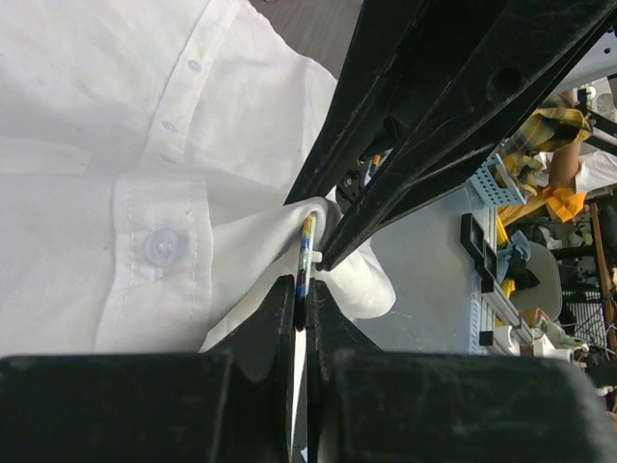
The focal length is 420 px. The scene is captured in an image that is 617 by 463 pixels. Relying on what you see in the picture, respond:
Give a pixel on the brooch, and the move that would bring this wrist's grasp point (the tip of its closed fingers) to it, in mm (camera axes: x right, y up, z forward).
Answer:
(308, 246), offset (4, 14, -10)

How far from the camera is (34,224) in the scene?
259 millimetres

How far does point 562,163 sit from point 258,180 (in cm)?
163.3

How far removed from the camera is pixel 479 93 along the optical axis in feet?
0.402

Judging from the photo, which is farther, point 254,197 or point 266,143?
point 266,143

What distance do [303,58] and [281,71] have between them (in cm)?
5.1

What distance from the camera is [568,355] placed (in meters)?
0.996

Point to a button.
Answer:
(162,246)

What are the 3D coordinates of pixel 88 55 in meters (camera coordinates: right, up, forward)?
(-0.171, 0.137, 0.320)

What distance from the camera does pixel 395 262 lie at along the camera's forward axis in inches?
24.40

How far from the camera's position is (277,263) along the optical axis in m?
0.146

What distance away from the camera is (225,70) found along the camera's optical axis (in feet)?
1.400

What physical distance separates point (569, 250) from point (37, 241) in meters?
3.637

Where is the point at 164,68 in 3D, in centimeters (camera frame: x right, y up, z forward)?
(-13.0, 14.7, 37.3)

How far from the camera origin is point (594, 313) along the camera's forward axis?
3.387 m

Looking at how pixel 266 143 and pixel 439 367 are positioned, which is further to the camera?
pixel 266 143

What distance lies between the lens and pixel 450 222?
0.812m

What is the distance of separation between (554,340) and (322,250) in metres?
1.192

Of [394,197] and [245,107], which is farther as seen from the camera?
[245,107]
